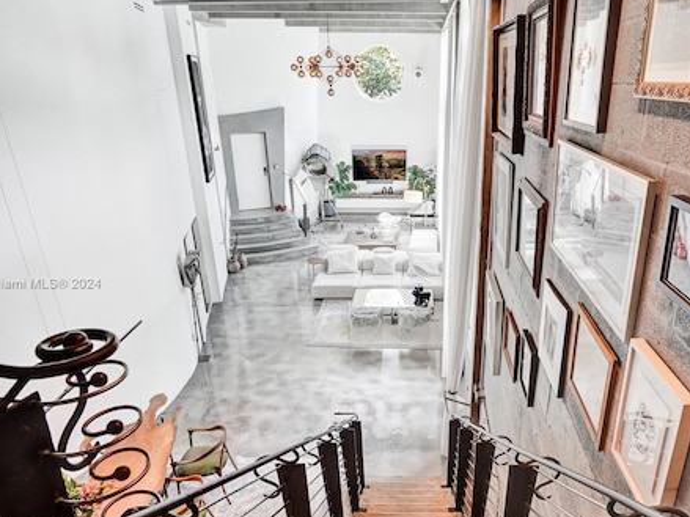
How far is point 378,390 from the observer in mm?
6420

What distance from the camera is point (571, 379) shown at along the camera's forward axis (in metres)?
1.82

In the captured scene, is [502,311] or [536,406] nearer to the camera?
[536,406]

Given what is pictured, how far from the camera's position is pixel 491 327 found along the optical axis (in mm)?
3808

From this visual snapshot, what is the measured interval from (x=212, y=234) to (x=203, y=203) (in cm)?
59

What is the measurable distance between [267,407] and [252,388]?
1.65ft

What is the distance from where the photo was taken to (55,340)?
42.4 inches

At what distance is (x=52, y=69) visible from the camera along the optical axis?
4.23 meters

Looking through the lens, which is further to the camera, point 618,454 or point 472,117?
point 472,117

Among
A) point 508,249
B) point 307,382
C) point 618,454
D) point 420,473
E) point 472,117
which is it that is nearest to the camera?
point 618,454

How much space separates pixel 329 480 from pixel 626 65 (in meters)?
2.24

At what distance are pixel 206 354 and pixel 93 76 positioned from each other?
13.1 feet

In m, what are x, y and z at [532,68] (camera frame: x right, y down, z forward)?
(0.89, -0.90, 2.36)

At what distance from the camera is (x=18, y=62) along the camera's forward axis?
3829 millimetres

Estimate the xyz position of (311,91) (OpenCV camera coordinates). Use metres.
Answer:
(-0.83, -4.47, 14.03)

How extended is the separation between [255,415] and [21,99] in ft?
12.8

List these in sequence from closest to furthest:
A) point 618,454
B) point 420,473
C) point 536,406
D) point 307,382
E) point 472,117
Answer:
point 618,454 < point 536,406 < point 472,117 < point 420,473 < point 307,382

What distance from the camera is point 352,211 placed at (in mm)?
15005

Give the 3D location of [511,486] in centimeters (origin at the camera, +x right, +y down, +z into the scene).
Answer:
(60, 82, 171)

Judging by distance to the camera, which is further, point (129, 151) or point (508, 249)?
point (129, 151)

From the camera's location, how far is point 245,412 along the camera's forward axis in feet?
20.1

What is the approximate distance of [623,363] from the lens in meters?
1.38

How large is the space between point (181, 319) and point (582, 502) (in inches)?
228
